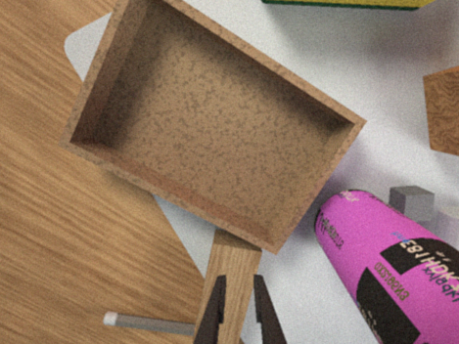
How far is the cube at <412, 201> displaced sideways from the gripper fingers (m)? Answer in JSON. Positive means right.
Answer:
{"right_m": 0.113}
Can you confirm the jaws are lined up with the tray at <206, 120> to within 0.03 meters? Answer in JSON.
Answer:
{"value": false}
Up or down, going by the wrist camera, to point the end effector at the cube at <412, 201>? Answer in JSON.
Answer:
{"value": "up"}
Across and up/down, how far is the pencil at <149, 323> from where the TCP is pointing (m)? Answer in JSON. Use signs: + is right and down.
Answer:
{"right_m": -0.071, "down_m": 0.086}
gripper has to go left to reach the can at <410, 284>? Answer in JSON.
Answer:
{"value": false}
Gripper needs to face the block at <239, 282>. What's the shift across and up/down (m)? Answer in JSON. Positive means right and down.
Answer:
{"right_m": -0.001, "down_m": 0.040}
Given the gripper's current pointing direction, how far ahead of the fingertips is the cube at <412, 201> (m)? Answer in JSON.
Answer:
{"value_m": 0.057}
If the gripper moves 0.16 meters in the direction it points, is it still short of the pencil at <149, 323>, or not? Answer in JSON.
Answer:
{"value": false}
